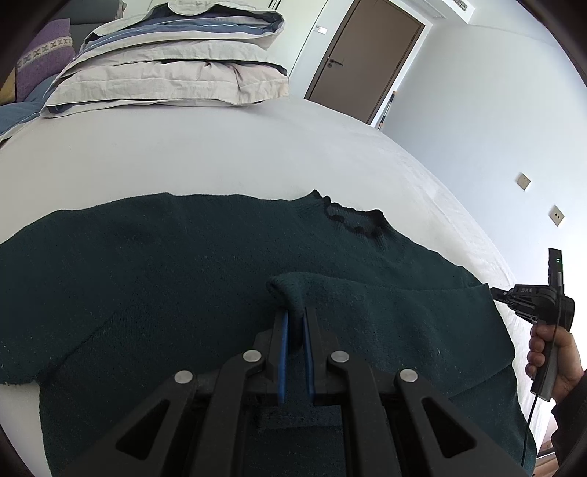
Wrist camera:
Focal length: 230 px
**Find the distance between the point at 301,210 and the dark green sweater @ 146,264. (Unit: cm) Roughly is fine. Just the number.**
15

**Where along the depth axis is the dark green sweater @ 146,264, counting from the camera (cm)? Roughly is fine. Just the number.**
12

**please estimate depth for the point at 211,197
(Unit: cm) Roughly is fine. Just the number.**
18

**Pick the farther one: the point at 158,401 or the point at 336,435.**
point at 336,435

